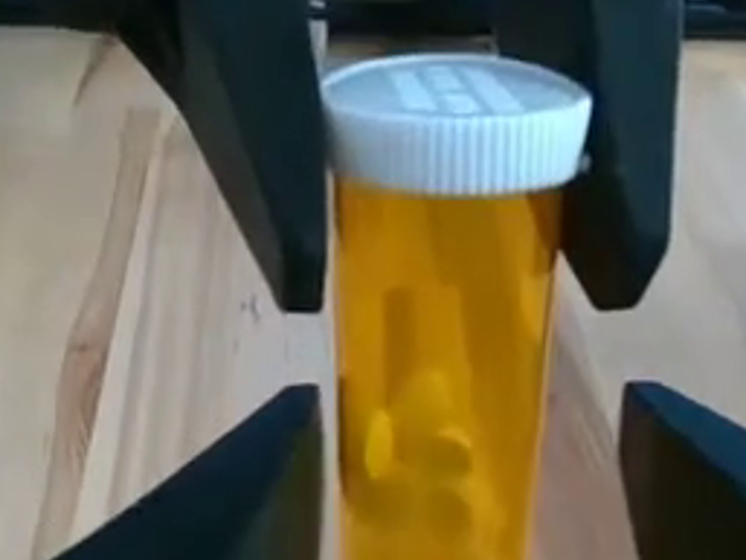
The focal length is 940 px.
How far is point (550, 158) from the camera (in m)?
0.088
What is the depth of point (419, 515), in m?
0.098
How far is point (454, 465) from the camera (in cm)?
9.6
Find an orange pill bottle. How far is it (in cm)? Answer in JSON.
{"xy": [454, 126], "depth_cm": 8.4}
